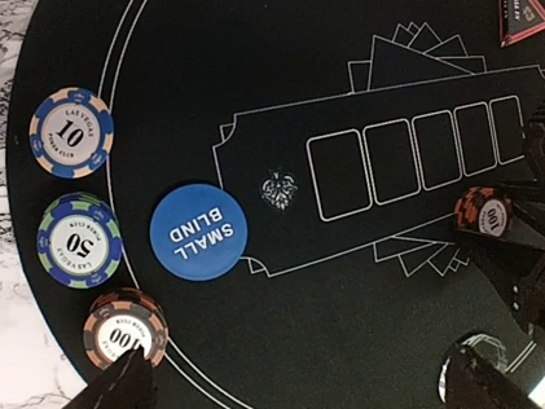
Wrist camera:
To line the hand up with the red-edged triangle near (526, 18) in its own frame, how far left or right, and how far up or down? Right by 17.9 cm and up by 5.4 cm.
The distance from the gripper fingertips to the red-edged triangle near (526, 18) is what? Approx. 31.3 cm.
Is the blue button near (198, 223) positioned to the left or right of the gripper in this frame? Left.
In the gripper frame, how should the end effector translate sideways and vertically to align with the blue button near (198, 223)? Left by 4.8 cm and down by 3.4 cm.
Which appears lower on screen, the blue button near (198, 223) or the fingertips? The fingertips.
